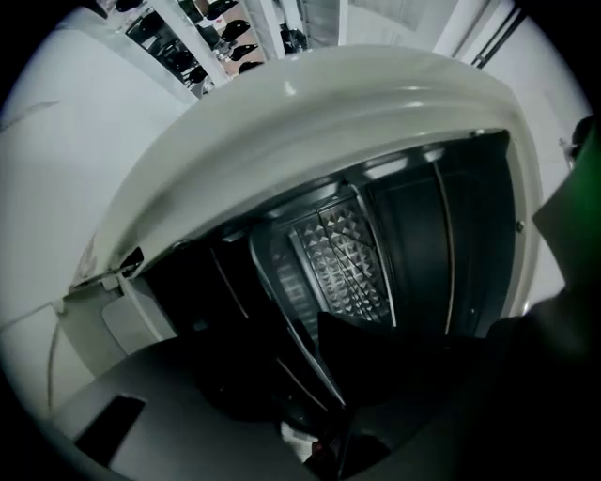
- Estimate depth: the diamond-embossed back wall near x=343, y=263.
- 294 millimeters.
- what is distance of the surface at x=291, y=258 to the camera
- 291 millimeters.
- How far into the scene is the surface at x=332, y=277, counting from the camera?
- 301 millimeters.
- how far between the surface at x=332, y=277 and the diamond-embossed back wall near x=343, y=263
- 38 millimeters.
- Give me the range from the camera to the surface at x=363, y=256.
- 288 millimeters.
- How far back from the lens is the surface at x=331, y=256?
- 292 millimeters.
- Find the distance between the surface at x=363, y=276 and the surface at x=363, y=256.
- 48 millimeters.
